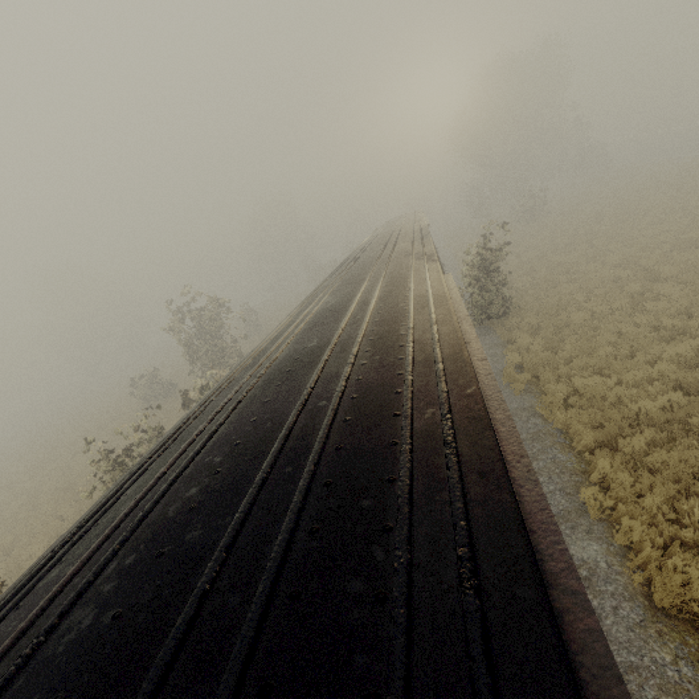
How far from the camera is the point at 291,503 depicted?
7.11ft

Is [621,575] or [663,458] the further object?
[663,458]

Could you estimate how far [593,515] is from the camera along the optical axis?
7713 millimetres

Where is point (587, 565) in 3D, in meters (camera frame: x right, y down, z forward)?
(3.70, 3.37, 6.96)

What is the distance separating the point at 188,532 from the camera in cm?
225

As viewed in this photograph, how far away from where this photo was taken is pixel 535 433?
10.4 m

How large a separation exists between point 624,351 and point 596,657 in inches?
529

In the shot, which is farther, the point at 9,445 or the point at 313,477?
the point at 9,445

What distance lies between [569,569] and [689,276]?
17.1 m

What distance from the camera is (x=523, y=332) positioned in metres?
16.3

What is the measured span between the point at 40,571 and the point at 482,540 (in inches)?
120

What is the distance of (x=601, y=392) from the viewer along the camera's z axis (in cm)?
1071

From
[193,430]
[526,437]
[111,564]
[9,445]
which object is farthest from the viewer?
[9,445]

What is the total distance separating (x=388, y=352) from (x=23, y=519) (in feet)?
80.0

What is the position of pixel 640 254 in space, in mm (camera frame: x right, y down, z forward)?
(12484, -4116, 18597)

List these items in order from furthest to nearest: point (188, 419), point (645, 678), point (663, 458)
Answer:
point (663, 458), point (645, 678), point (188, 419)

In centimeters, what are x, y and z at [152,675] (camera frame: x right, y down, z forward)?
(-68, 111, 148)

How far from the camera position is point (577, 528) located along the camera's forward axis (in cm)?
764

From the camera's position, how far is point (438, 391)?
2969 mm

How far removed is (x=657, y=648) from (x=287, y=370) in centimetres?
592

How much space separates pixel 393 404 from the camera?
9.75 ft
